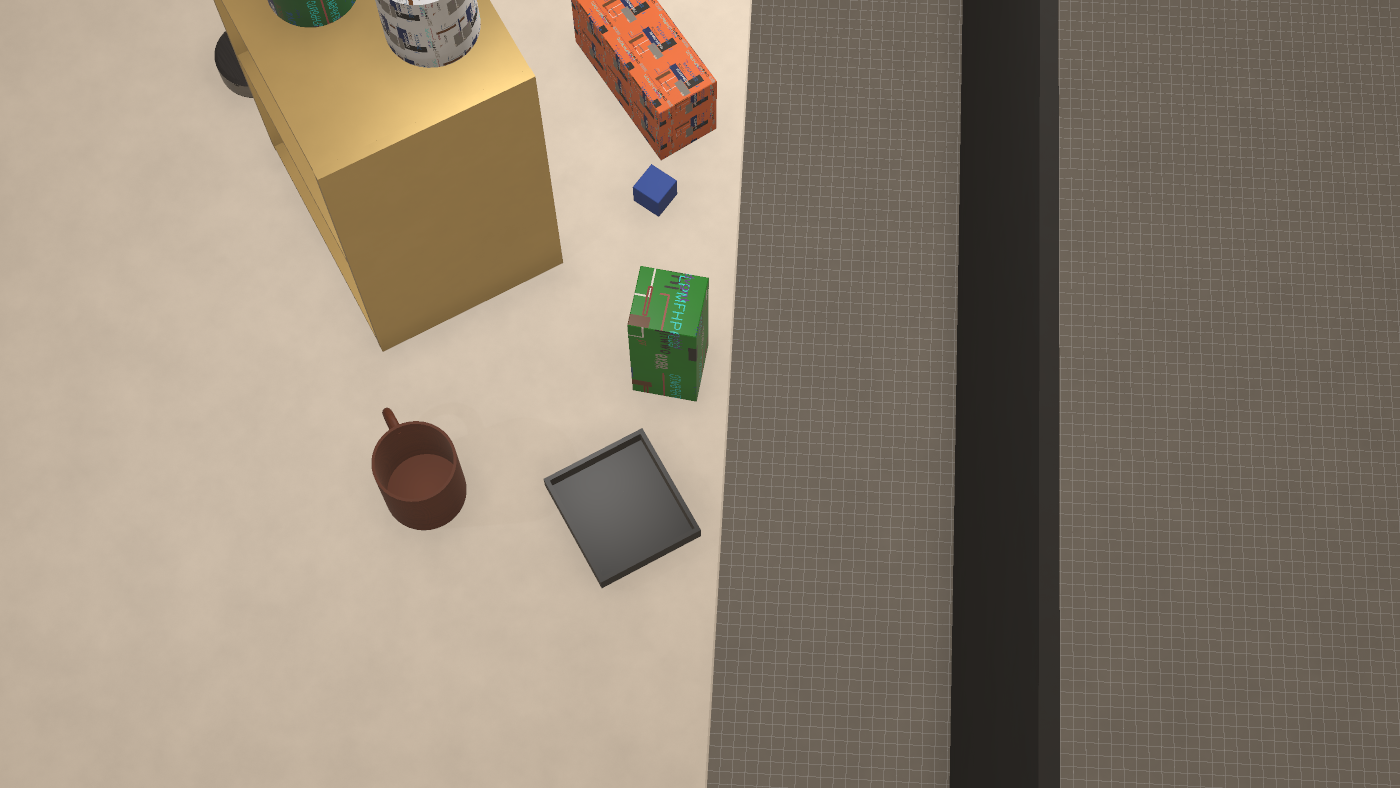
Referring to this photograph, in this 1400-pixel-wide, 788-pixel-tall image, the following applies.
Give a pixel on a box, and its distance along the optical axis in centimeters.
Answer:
[648,70], 225.5 centimeters

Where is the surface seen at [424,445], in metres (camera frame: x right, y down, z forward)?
(-0.285, 0.053, 2.187)

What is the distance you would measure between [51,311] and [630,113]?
663 mm

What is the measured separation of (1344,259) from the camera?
9.897 ft

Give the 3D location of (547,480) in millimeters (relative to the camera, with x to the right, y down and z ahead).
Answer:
(-157, 89, 2183)

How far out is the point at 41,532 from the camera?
86.09 inches

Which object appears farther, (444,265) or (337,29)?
(444,265)

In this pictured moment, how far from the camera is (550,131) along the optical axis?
235.1 cm

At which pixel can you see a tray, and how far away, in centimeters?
(622, 507), 219.2 centimeters

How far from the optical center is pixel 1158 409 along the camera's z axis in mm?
2936

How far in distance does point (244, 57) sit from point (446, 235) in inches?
11.21

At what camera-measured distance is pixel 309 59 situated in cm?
192.0

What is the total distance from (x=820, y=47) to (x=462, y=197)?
1.214m

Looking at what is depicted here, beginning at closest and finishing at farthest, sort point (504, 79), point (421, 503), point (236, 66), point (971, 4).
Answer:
point (504, 79)
point (421, 503)
point (236, 66)
point (971, 4)

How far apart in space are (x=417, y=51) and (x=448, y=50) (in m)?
0.028

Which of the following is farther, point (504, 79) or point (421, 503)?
point (421, 503)

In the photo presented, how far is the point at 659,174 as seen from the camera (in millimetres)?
2294

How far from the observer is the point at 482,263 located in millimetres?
2194

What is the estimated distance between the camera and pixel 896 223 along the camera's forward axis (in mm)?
3038
